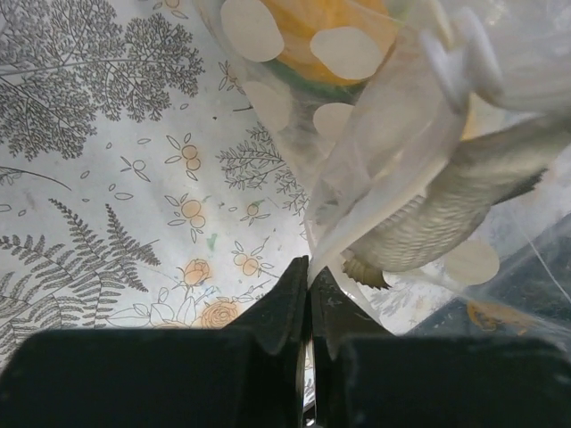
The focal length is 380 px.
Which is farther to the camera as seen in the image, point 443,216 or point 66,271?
point 66,271

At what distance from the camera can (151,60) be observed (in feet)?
0.769

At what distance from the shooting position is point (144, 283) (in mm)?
253

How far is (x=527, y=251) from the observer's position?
430mm

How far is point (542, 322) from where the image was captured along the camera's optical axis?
38.7 cm

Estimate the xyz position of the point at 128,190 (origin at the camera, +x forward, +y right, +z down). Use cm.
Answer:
(24.1, -9.5, -1.4)

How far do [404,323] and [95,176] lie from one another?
0.291 meters

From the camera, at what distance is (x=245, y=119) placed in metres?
0.265

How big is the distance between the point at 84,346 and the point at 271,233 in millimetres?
252

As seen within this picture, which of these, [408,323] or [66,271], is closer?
[66,271]

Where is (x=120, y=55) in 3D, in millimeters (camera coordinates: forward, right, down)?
(227, -94, -91)

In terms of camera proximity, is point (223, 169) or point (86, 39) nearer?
point (86, 39)

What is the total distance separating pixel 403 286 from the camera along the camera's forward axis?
35.3 centimetres

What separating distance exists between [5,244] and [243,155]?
14.5cm

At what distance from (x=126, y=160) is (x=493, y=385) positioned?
0.241 m

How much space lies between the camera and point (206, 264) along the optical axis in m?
0.269

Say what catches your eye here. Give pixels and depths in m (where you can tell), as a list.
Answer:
- zip-top bag [380,134]
- grey fish [434,223]: 0.116 m
- orange [326,18]

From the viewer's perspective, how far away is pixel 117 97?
23.0cm
